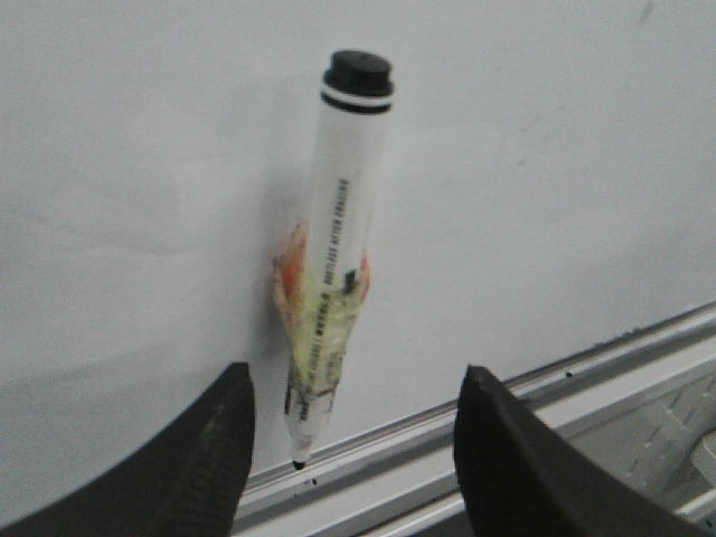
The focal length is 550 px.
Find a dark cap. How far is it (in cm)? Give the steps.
Pixel: (356, 73)
Edges: (331, 66), (389, 80)
Apparent size = √((389 − 331)² + (80 − 66)²) = 60 px
Actual size ≈ 1.3 cm
Depth = focal length × actual size ÷ apparent size = 550 × 1.3 ÷ 60 = 11.9 cm
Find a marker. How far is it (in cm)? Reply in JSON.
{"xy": [321, 282], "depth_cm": 14.0}
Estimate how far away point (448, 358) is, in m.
0.23
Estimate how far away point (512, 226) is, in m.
0.20
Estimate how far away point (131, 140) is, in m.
0.12
